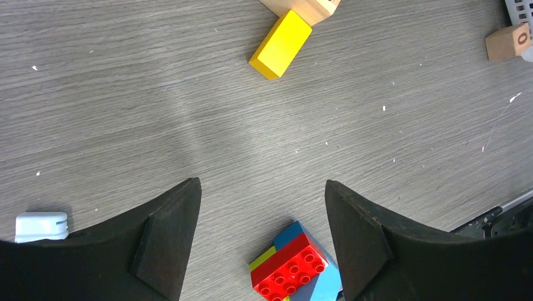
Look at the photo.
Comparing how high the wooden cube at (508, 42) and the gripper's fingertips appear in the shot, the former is higher.
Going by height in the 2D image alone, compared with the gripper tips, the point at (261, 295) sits lower.
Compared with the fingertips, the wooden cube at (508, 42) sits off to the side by 11.4 in right.
